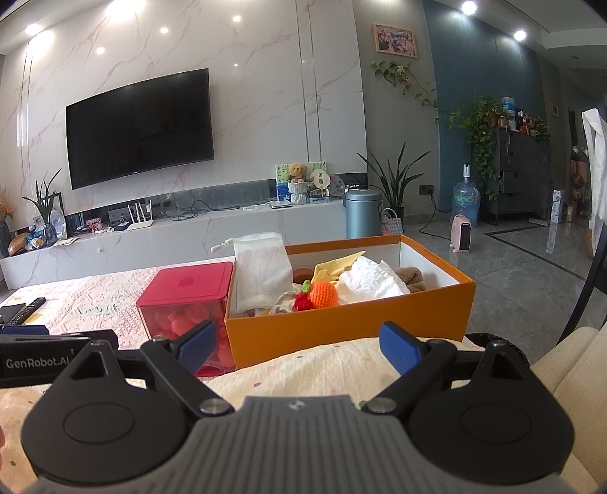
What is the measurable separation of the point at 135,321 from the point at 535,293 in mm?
1686

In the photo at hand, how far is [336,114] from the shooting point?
6.705ft

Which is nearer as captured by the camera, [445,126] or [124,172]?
[124,172]

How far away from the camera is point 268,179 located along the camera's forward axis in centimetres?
210.6

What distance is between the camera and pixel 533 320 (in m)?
0.936

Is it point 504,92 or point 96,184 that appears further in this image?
point 504,92

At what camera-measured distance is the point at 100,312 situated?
0.496 meters

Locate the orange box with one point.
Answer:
[342, 334]

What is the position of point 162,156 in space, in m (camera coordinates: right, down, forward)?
(-0.984, -0.714, 1.766)

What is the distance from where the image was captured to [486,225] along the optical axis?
2.293 meters

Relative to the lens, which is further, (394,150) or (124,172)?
(394,150)

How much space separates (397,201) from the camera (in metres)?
2.252

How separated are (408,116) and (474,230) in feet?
3.782

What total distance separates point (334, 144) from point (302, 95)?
1.549ft

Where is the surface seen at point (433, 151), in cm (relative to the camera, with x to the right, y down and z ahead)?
(122.6, -97.7, 232.2)

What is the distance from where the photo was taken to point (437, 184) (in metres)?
2.429

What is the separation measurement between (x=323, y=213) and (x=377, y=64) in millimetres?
1428

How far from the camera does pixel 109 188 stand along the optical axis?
1.814 metres
